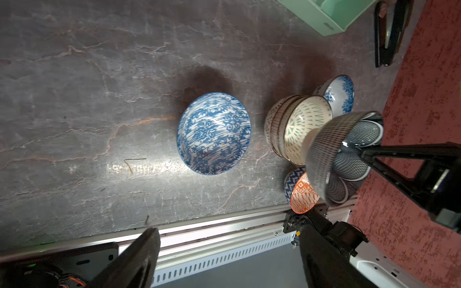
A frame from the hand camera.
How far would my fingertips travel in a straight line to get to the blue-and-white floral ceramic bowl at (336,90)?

41.6 centimetres

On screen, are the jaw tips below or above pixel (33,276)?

above

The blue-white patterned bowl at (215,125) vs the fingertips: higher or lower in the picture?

higher

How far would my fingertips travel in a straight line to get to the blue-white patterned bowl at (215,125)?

20.5 centimetres

